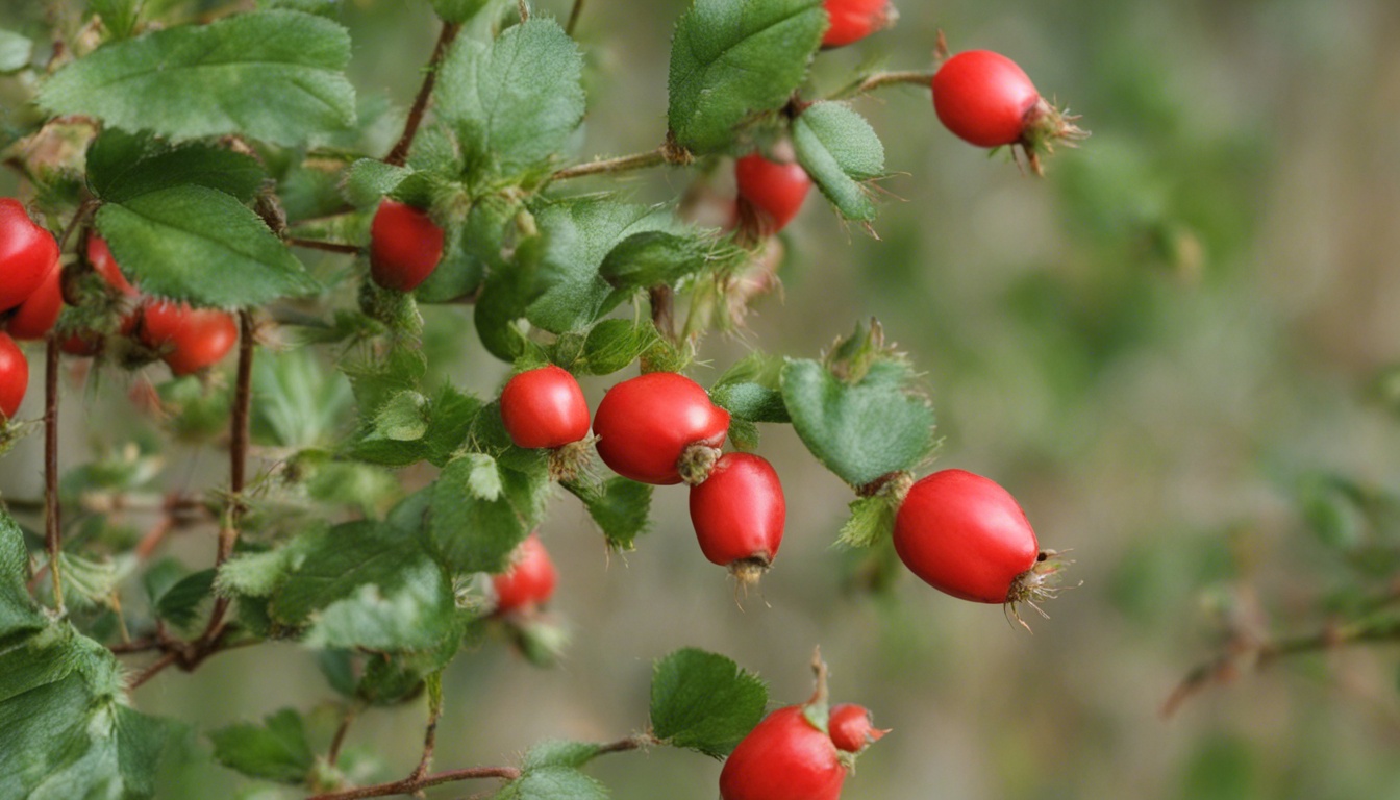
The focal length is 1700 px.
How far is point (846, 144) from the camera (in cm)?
20.5
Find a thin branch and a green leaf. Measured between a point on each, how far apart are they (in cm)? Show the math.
Thin branch: pixel (52, 461), depth ~ 21.1 cm
Green leaf: pixel (217, 78), depth ~ 18.3 cm
Gap across the image ~ 5.1 cm
Depth gap = 21.1 - 18.3 = 2.8 cm
Total distance = sqrt(gap across the image**2 + depth gap**2) = sqrt(5.1**2 + 2.8**2) = 5.8 cm
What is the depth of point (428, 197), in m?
0.191
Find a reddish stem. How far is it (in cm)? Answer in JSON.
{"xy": [422, 97], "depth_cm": 20.4}
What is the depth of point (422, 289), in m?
0.204
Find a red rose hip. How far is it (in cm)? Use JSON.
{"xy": [969, 540], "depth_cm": 19.7}
